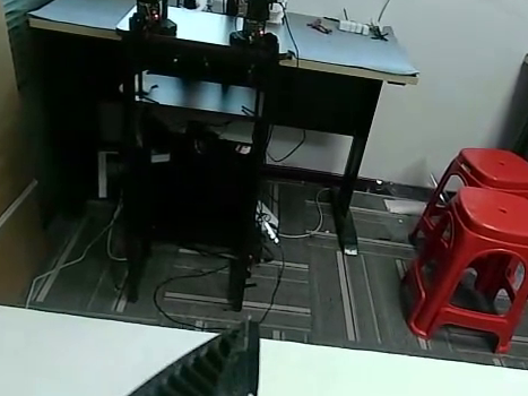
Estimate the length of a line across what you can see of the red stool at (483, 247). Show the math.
Real span ≈ 46.5 cm
Endpoints: (453, 323), (505, 193)
Span in pixels = √((505 − 453)² + (323 − 193)²) = 140 px
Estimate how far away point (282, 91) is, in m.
1.90
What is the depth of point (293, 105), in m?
1.94
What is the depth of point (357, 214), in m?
2.26
